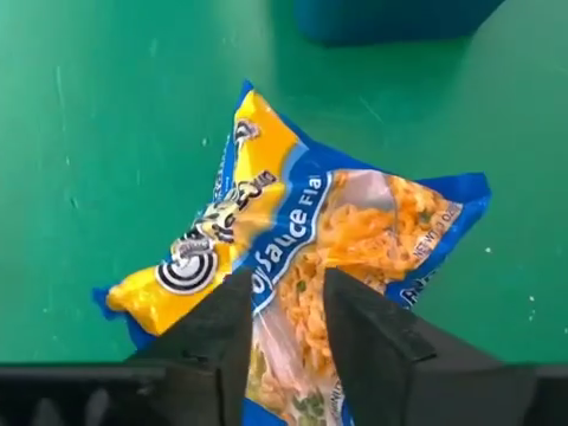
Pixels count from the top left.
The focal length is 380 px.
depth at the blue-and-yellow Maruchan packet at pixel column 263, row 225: 14 centimetres.
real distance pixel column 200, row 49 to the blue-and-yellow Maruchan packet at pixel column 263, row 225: 13 centimetres.
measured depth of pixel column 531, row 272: 19 centimetres.
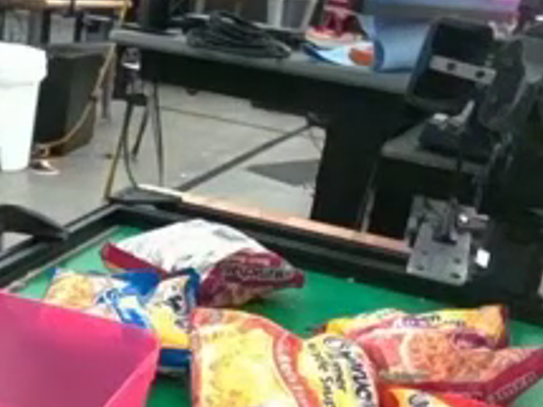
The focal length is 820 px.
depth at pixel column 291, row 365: 47 centimetres.
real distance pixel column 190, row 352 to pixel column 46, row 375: 10 centimetres.
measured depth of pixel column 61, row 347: 42 centimetres.
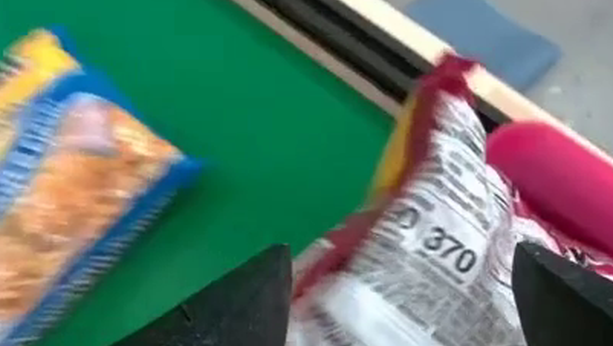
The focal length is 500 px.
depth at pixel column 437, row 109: 13 centimetres.
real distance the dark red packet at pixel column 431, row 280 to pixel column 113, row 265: 18 centimetres.
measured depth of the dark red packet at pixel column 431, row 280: 11 centimetres.
